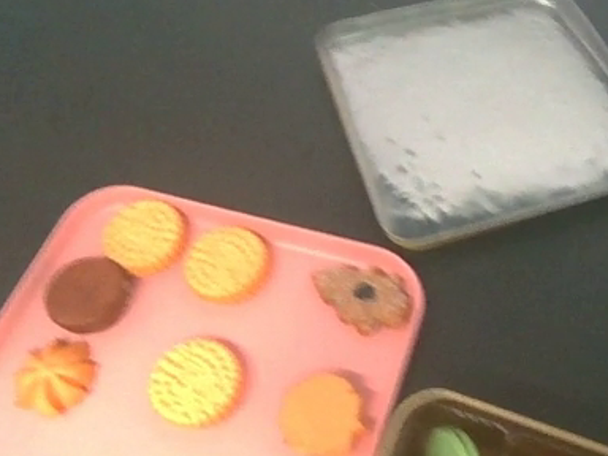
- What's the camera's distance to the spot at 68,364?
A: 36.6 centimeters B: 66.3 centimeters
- A
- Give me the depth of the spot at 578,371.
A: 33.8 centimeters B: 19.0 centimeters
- A
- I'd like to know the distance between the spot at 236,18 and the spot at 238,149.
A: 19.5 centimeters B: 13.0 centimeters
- B
